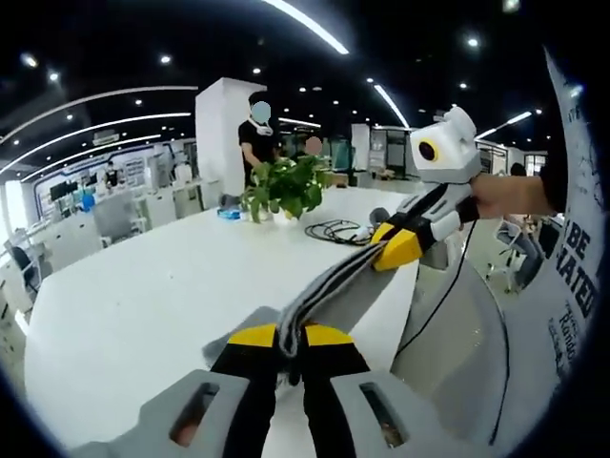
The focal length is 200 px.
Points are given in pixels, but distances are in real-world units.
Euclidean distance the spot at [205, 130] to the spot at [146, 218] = 210.0cm
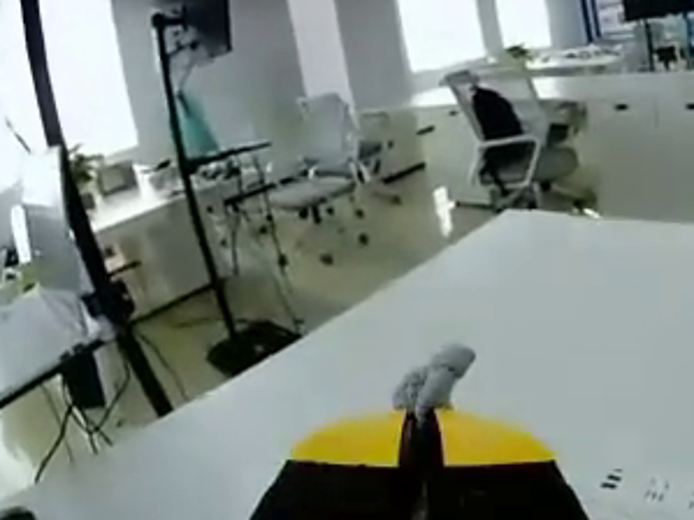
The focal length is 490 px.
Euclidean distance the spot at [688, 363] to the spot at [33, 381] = 78.6cm
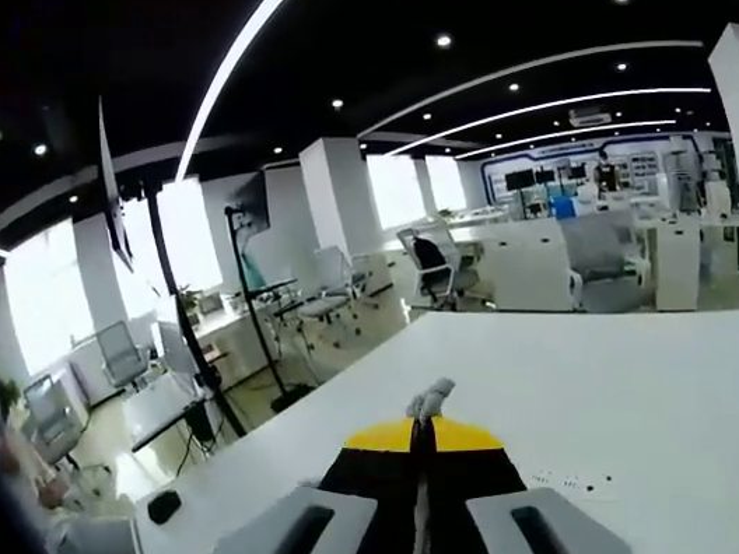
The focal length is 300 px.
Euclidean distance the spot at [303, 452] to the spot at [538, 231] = 252.9cm
